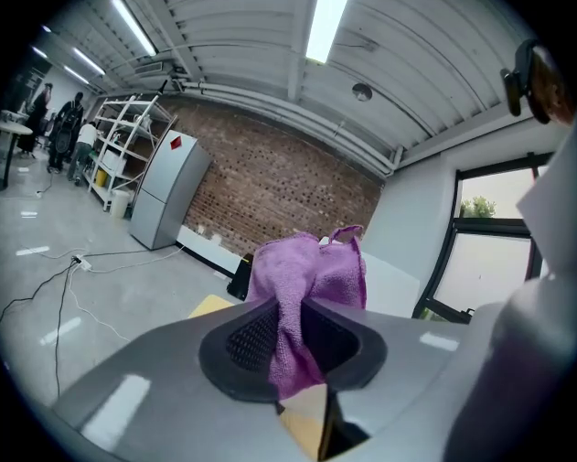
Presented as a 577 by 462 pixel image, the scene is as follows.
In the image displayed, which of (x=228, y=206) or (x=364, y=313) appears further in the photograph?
(x=228, y=206)

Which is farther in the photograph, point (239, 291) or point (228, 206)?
point (228, 206)

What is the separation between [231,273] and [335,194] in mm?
1942

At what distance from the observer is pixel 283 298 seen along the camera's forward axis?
0.10m

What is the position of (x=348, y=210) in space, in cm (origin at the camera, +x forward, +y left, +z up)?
(199.8, -92.2, 30.7)

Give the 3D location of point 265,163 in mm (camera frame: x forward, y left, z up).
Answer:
(1875, 332, 989)

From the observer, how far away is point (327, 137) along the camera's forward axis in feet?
5.77

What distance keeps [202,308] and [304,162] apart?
2062 millimetres

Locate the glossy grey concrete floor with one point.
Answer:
(49, 235)

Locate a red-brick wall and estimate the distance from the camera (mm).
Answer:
[280,176], 1902 mm

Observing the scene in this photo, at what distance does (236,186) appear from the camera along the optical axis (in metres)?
1.87

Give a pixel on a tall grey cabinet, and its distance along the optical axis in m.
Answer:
(165, 189), 1.241 m

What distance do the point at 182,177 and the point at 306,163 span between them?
168.5 cm

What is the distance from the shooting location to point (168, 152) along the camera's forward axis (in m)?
1.19

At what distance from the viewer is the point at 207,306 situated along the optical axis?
15.41 inches

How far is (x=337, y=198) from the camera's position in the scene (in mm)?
1977

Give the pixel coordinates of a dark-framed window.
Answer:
(490, 243)

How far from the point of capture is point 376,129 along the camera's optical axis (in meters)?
1.51

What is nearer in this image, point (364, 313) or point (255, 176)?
point (364, 313)

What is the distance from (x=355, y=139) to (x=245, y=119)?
1.70m

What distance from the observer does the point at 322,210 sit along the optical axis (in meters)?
1.97
